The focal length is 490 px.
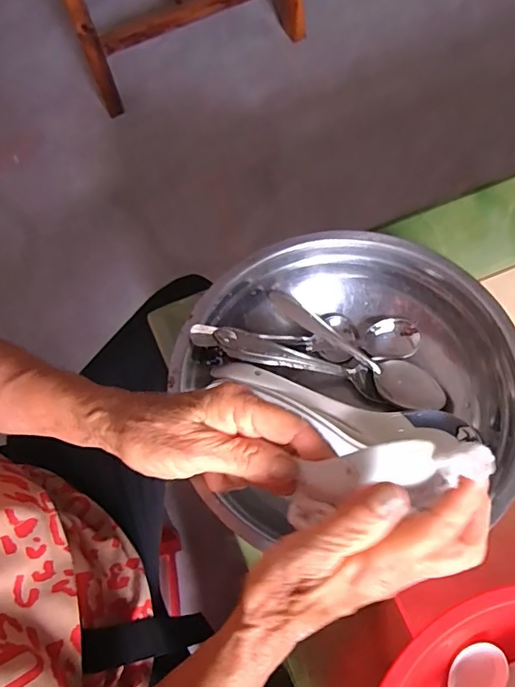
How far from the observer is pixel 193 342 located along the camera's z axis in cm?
38.3

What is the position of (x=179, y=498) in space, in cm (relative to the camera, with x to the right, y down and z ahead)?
(-14.0, 28.5, 86.5)

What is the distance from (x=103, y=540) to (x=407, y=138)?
1077 millimetres

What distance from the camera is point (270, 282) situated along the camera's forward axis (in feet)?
1.430

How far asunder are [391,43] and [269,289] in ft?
3.929

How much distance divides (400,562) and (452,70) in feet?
4.202

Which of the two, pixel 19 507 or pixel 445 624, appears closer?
pixel 445 624

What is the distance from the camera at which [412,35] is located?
1.354 metres

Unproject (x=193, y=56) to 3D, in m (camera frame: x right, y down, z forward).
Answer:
(-0.149, -0.659, 1.264)

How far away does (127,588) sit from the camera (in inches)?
16.40

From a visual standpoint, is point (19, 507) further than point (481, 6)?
No

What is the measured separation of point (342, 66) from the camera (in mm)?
1318

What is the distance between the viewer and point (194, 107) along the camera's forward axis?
1.287m

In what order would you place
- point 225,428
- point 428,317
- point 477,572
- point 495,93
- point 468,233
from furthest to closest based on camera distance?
point 495,93 > point 468,233 > point 428,317 > point 477,572 > point 225,428

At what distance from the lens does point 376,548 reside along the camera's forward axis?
0.705 feet

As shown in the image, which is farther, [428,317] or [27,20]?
[27,20]

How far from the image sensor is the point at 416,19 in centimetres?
138.1

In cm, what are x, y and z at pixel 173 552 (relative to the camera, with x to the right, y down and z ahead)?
(-13.6, 34.3, 76.8)

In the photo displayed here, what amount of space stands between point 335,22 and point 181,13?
40.6 centimetres

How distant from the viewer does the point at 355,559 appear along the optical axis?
0.703 ft

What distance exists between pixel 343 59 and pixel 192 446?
132.4cm

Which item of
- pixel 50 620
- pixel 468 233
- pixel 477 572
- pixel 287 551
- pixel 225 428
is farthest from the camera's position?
pixel 468 233

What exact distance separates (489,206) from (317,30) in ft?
3.517
